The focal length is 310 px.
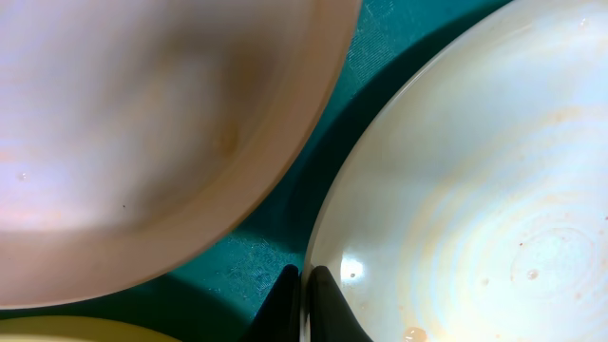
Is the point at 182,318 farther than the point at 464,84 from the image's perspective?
Yes

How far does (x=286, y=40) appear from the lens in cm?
8.7

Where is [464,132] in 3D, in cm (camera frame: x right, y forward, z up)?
(5.0, 9.7, 1.3)

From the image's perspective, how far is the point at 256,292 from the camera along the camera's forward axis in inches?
4.47

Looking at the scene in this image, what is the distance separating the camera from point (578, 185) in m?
0.106

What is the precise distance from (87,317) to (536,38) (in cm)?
17.4

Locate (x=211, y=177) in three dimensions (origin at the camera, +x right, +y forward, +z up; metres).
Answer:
(-0.030, 0.097, -0.002)

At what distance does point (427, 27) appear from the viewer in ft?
0.291

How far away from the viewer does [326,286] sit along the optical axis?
0.078 meters

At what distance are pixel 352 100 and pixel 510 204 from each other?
0.067 metres

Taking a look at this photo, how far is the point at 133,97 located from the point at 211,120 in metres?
0.023

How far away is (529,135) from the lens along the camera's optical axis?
0.326 feet

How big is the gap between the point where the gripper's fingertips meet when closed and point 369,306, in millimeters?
33

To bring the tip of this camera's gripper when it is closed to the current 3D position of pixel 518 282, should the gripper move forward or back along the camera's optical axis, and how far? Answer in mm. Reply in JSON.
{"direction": "forward", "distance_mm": 21}

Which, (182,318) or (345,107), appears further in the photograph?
(182,318)

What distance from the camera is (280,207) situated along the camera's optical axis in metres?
0.104

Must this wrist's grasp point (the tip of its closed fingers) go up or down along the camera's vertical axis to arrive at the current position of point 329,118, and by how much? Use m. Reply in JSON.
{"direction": "up", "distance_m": 0.051}

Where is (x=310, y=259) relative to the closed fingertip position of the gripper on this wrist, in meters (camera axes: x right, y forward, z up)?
(0.002, 0.010, 0.004)

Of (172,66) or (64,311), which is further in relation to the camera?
(64,311)

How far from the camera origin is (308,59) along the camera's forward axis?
0.089 meters

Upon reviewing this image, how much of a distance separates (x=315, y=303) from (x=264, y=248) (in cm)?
4.2

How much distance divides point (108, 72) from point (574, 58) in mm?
137

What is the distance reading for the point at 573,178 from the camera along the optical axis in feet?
0.344

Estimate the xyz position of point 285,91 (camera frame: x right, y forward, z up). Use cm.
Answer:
(-0.6, 9.1, 2.4)

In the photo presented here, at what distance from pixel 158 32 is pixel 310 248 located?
0.080 metres
